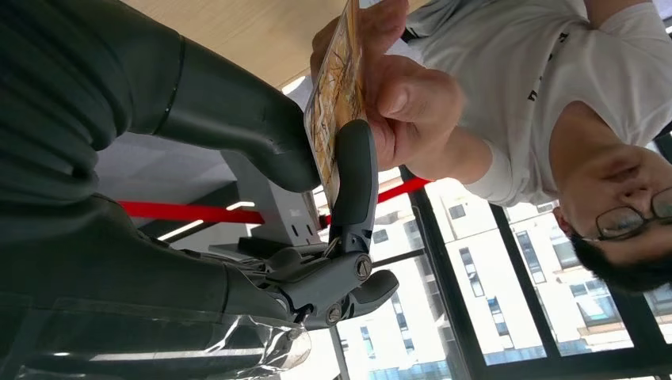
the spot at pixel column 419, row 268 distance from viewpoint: 3.7 m
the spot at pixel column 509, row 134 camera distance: 0.7 m
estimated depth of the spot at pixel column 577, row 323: 2.9 m
